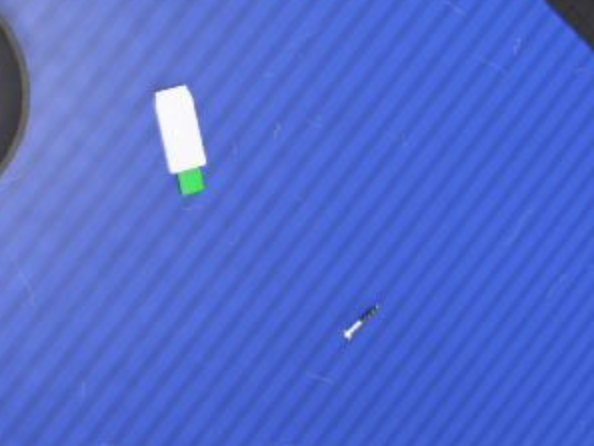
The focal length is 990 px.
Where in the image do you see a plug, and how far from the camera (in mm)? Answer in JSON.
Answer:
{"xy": [179, 137], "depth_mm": 432}

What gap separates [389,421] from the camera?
20.53 inches

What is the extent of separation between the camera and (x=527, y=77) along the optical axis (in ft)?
1.641

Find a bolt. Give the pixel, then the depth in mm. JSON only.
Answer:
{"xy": [359, 323], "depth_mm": 495}

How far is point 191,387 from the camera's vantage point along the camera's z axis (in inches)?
18.71

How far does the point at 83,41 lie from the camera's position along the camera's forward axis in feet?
1.362

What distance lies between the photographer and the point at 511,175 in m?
0.511

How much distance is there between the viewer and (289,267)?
0.478 meters

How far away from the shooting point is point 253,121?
0.453 meters

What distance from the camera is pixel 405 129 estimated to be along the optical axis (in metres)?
0.483
